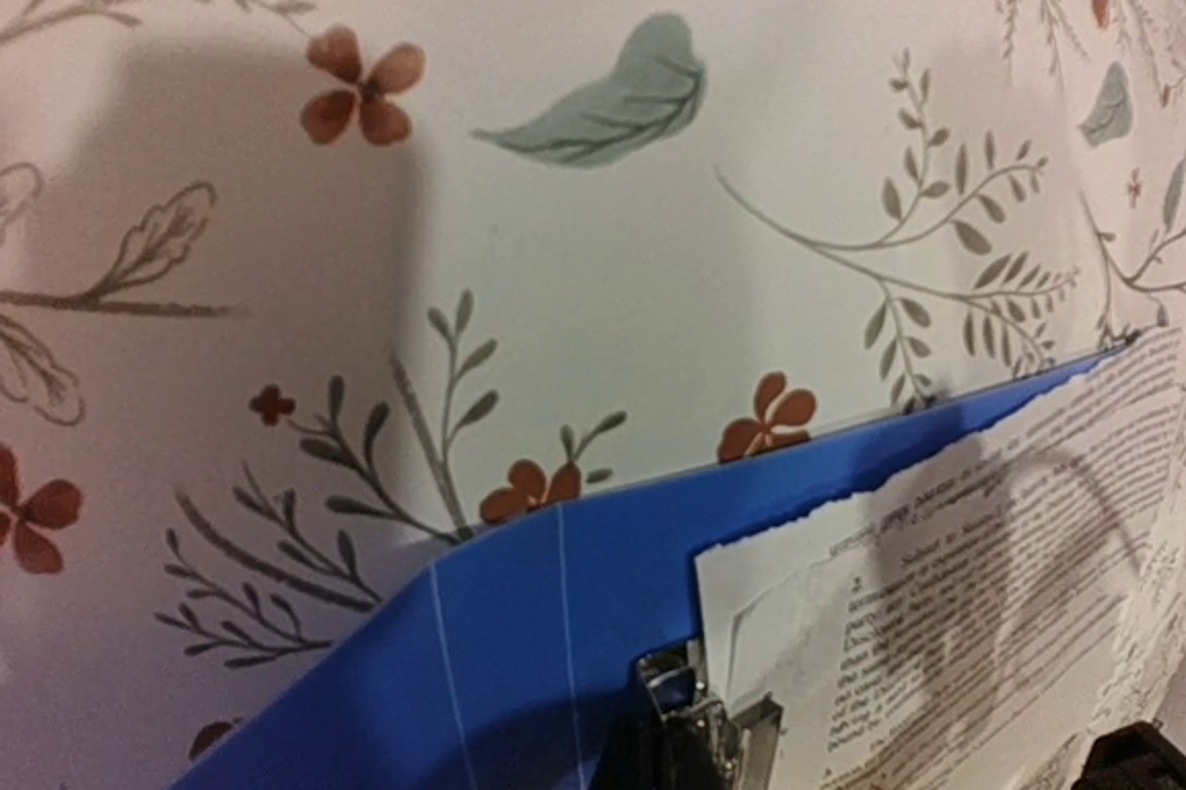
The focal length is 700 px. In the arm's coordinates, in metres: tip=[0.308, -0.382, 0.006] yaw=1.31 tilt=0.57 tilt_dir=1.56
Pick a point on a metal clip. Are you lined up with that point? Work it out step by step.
Metal clip: at (674, 677)
Where the gripper would land: (633, 721)
Gap right in the image ≈ 0.005 m
Gap up in the image ≈ 0.009 m
Image right, in the arm's axes = (cos(yaw), sin(yaw)) = (cos(1.31), sin(1.31)) = (0.258, 0.966)
Image up, in the arm's axes = (-sin(yaw), cos(yaw)) = (-0.966, 0.258)
Move = gap right × image right + gap up × image up = 0.005 × (0.258, 0.966) + 0.009 × (-0.966, 0.258) = (-0.007, 0.007) m
Goal = tip + move = (0.308, -0.382) + (-0.007, 0.007) = (0.301, -0.375) m
Distance to move = √((-0.007)² + 0.007²) = 0.010 m
Lined up (within 0.02 m)? 0.010 < 0.02, so yes
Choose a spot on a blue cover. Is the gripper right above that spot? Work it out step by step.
Blue cover: at (427, 760)
Where the gripper would land: (633, 721)
Gap right in the image ≈ -0.032 m
Gap up in the image ≈ 0.007 m (measured parallel to the ground, though from here the point appears below the landing spot)
Image right, in the arm's axes = (cos(yaw), sin(yaw)) = (cos(1.31), sin(1.31)) = (0.258, 0.966)
Image up, in the arm's axes = (-sin(yaw), cos(yaw)) = (-0.966, 0.258)
Move = gap right × image right + gap up × image up = -0.032 × (0.258, 0.966) + 0.007 × (-0.966, 0.258) = (-0.015, -0.029) m
Goal = tip + move = (0.308, -0.382) + (-0.015, -0.029) = (0.293, -0.411) m
Distance to move = √((-0.015)² + (-0.029)²) = 0.033 m
Lined up (within 0.02 m)? 0.033 ≥ 0.02, so no
